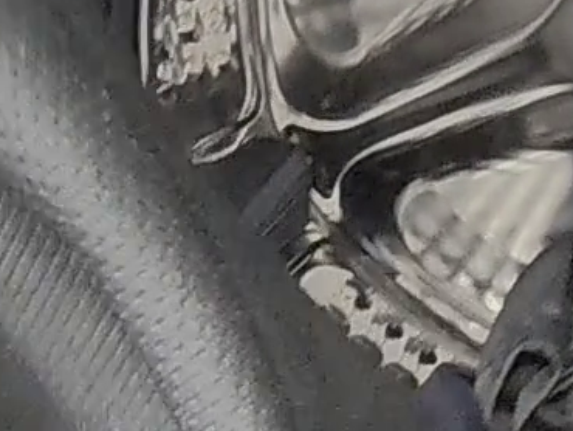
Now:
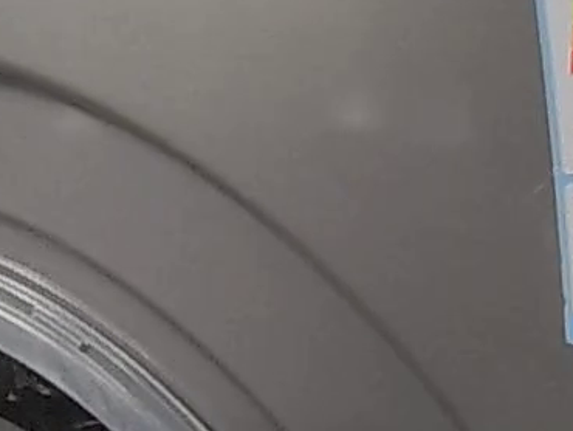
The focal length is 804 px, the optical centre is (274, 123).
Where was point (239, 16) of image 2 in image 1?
out of view
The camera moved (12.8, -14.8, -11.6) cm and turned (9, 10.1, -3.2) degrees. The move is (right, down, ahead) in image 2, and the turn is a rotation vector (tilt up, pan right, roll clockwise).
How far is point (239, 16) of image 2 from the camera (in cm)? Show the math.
Match in image 1: out of view, so can't triangulate
Depth by eye ≈ 18.5 cm
